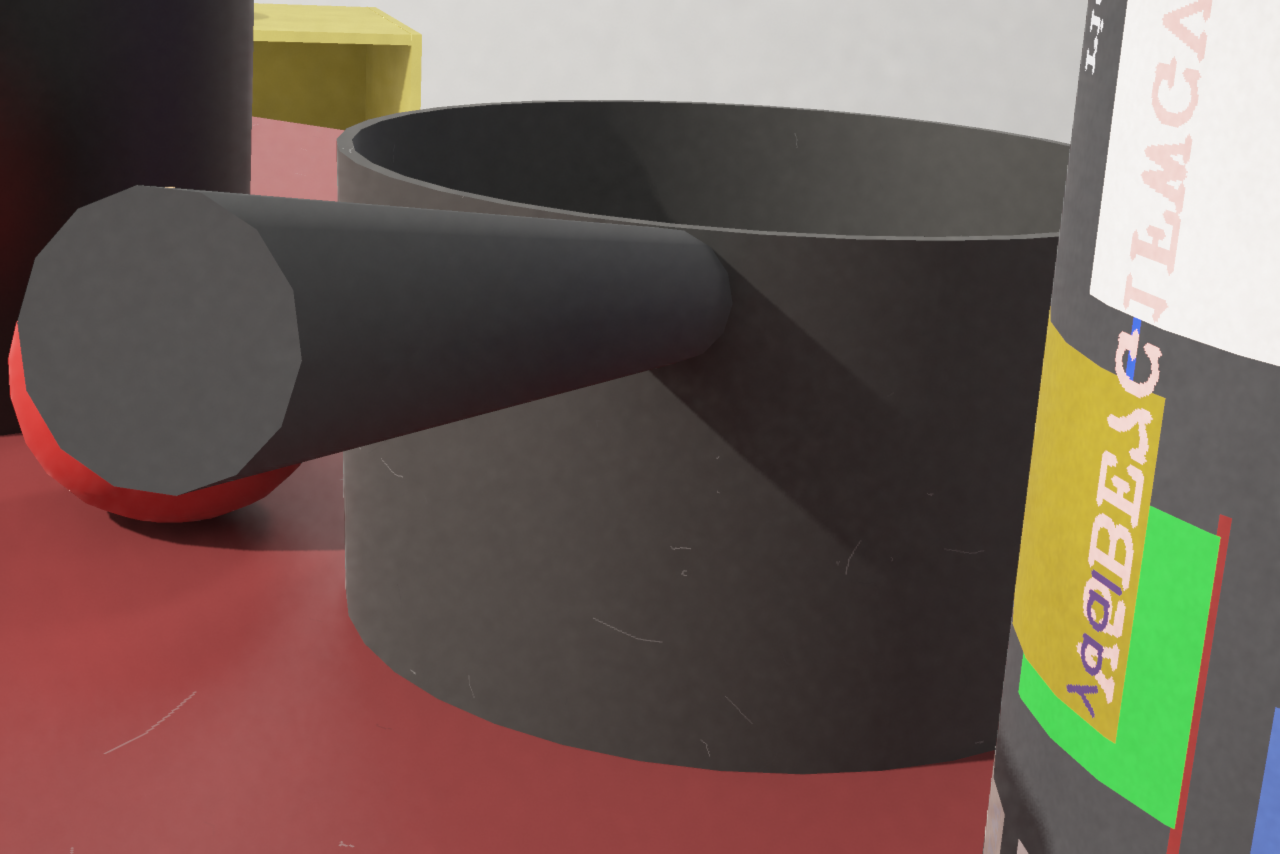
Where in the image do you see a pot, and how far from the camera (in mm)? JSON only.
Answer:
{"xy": [638, 512], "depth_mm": 304}

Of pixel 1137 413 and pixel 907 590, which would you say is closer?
pixel 1137 413

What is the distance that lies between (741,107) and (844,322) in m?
0.167

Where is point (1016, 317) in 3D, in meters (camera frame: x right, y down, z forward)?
(0.062, -0.018, 0.299)

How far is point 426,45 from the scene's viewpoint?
10.362 ft

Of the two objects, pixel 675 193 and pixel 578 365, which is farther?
pixel 675 193

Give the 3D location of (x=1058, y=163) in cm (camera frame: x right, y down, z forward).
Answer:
(9.4, -5.9, 41.0)

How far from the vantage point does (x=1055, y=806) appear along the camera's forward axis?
154mm

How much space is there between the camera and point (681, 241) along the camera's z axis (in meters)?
0.271

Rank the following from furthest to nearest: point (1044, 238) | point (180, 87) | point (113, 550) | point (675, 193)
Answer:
point (180, 87), point (675, 193), point (113, 550), point (1044, 238)

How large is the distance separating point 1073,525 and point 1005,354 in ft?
0.504

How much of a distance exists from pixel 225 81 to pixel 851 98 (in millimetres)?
2988

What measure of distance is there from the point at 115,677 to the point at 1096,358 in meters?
0.240

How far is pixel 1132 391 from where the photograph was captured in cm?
14.1

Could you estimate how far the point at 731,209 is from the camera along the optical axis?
17.80 inches

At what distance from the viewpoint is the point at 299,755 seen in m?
0.313

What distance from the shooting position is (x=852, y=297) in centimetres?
29.0

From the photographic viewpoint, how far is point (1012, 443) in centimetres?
30.8
